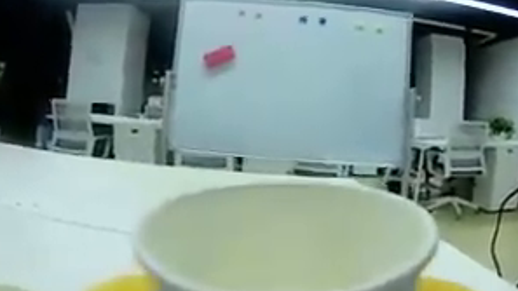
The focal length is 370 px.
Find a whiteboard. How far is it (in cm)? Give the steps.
Location: (314, 84)
Edges: (174, 72), (409, 90)
Apparent span = √((409 − 174)² + (90 − 72)²) = 236 px
Actual span ≈ 89.2 cm
Distance from the camera = focal length × actual span / apparent span = 370 × 89.2 / 236 = 139.8 cm
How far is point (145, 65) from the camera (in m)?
6.233
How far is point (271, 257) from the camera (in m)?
0.109
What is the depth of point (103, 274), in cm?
34.0
